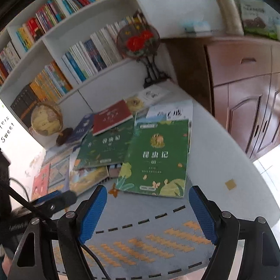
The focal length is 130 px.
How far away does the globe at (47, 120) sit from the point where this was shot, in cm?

about 52.2 cm

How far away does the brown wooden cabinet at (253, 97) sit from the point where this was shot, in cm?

about 39.6 cm

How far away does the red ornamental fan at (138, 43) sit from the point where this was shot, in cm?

about 51.2 cm

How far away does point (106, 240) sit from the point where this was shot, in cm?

about 23.1 cm

